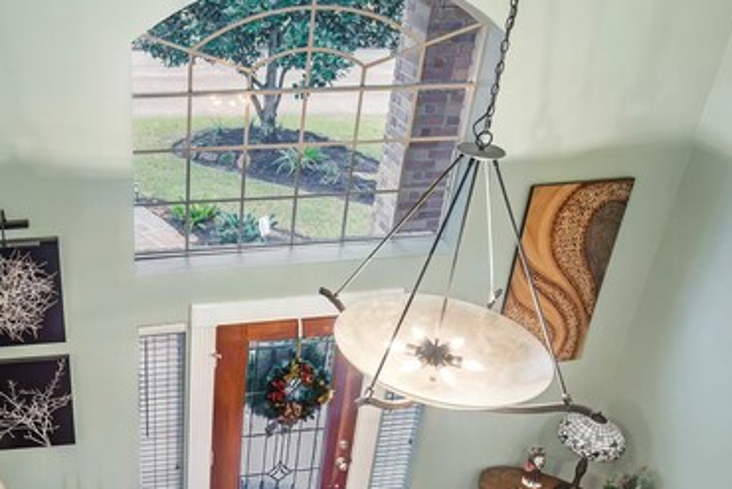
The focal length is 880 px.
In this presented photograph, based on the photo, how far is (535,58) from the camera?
11.9 feet

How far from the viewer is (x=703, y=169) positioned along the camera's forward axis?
403 cm

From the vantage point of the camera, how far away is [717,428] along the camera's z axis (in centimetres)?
399

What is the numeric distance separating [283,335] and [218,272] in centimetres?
49

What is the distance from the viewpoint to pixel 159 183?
357 centimetres

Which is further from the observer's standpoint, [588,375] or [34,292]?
[588,375]

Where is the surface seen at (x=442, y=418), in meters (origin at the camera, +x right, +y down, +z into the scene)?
(0.39, 0.89, 4.53)

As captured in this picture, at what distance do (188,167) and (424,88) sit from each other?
3.32ft

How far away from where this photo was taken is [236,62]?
343cm

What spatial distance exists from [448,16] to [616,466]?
2503 mm

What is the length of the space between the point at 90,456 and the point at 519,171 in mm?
2323

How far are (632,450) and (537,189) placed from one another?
158 centimetres

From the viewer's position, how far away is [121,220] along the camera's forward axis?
11.3 ft

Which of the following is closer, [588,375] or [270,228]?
[270,228]

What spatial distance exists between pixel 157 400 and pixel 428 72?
1901 millimetres

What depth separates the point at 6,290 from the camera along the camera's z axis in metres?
3.41

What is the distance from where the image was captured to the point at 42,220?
3.33 m

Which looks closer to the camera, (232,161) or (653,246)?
(232,161)

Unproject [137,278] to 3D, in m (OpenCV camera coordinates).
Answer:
(-0.95, 0.14, 3.61)

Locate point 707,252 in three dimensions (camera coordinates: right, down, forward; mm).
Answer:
(1488, 42, 4040)

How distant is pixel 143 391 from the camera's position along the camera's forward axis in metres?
3.95
